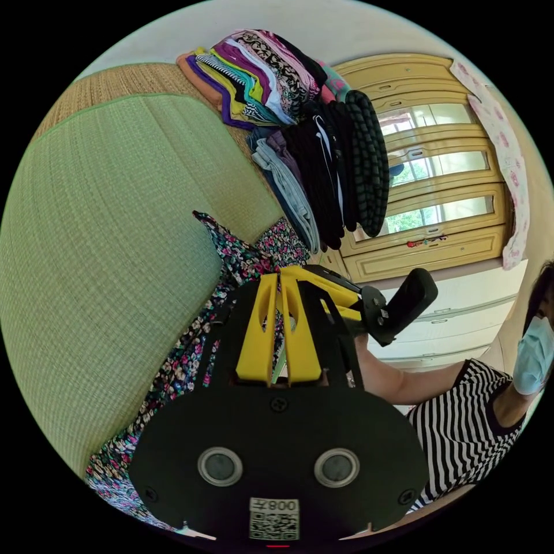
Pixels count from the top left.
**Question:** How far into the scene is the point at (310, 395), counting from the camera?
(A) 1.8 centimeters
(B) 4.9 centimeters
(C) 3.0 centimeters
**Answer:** (B) 4.9 centimeters

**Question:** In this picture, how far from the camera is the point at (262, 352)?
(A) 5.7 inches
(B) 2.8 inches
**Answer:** (B) 2.8 inches

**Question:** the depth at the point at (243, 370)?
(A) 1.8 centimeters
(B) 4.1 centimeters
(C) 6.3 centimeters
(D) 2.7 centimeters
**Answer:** (C) 6.3 centimeters

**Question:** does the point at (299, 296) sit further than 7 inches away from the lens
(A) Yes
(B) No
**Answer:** (B) No

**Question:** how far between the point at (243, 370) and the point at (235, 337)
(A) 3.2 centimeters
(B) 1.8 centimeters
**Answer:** (B) 1.8 centimeters

